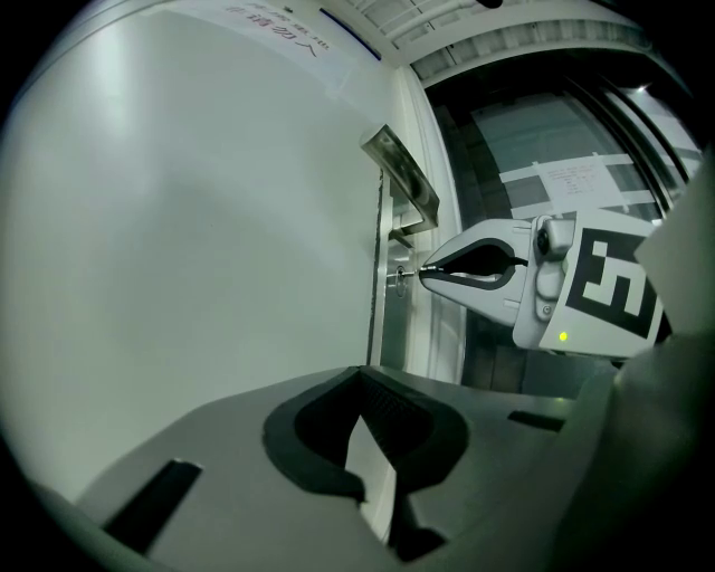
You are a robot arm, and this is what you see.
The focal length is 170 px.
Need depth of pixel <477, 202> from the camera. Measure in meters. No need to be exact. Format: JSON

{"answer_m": 0.46}

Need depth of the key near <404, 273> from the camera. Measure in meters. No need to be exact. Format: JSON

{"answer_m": 0.21}

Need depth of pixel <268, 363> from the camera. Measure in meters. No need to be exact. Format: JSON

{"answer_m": 0.10}

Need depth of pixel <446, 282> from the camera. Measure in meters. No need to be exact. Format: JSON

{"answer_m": 0.15}

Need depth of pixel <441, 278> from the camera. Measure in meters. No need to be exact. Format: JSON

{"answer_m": 0.16}

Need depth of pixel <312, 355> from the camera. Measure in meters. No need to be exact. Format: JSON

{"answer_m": 0.12}

